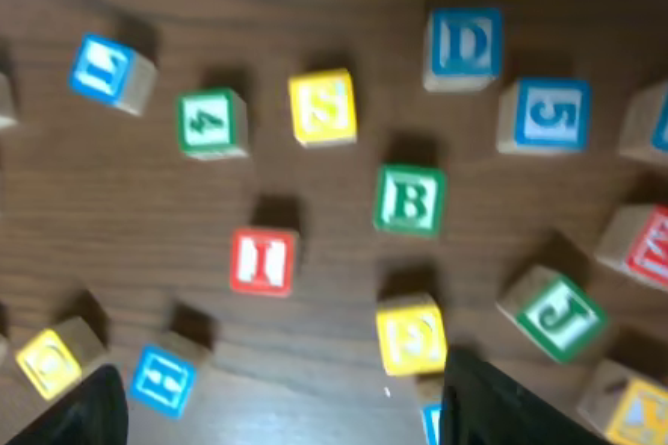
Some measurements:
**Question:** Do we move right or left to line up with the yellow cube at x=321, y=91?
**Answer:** I'm going with right.

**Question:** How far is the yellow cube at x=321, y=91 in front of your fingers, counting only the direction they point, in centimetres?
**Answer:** The yellow cube at x=321, y=91 is 17 cm ahead.

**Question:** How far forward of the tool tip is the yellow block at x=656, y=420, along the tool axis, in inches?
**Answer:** I'd say 4 in.

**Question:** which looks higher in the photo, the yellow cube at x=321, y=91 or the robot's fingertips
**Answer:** In the photo, the yellow cube at x=321, y=91 appears higher than the robot's fingertips.

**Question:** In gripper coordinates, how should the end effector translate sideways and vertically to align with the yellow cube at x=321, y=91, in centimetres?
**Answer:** The in-plane displacement from the gripper axis to the yellow cube at x=321, y=91 amounts to 2 cm to the right and 3 cm up.

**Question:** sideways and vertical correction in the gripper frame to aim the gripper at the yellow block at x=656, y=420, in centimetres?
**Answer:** You'd move 17 cm to the right and 10 cm down.

